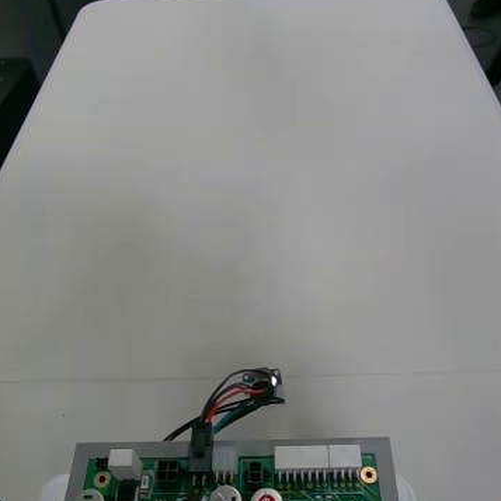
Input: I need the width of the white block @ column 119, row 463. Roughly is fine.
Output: About 2 cm across.
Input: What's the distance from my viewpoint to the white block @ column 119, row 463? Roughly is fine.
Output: 31 cm, roughly.
